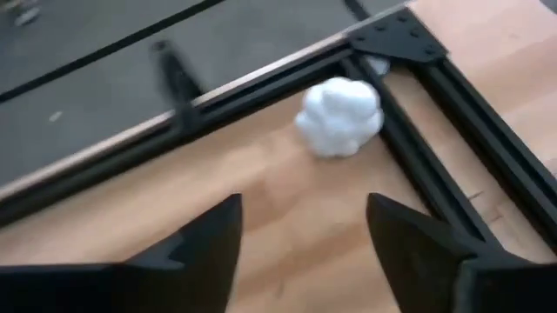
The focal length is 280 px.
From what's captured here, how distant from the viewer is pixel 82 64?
156.0 cm

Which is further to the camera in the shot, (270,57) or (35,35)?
(35,35)

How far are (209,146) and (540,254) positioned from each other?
0.837ft

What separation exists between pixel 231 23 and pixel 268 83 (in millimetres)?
1410

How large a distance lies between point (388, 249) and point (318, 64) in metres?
0.189

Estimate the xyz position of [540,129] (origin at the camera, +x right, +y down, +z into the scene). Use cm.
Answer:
(19.2, -2.1, 21.0)

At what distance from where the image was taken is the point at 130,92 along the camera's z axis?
1.425m

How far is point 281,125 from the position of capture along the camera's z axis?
0.248 meters

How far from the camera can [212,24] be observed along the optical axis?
59.10 inches

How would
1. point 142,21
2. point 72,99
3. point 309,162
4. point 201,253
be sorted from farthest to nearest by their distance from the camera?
point 142,21 > point 72,99 > point 309,162 > point 201,253

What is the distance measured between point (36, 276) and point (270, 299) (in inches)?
7.44

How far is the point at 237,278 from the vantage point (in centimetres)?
21.0

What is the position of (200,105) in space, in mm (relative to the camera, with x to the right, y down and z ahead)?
(-71, -44, 240)

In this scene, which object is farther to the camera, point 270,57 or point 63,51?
point 63,51

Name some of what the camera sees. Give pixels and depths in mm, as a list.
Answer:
- white garlic (338, 117): 194 mm

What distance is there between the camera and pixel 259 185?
9.14 inches

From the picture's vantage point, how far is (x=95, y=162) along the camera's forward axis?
9.91 inches

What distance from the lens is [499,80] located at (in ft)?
0.745
